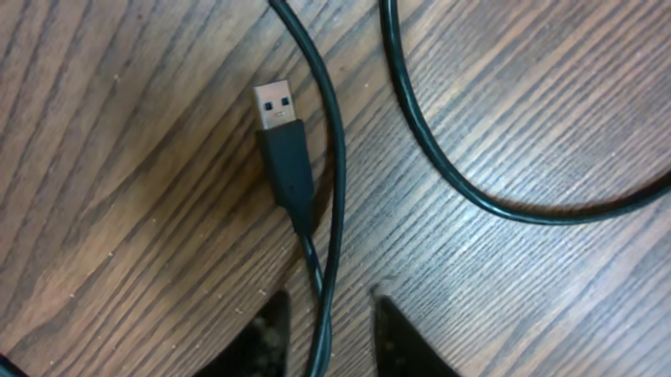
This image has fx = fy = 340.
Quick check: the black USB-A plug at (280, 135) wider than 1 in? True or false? False.
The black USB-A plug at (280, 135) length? 2.0 in.
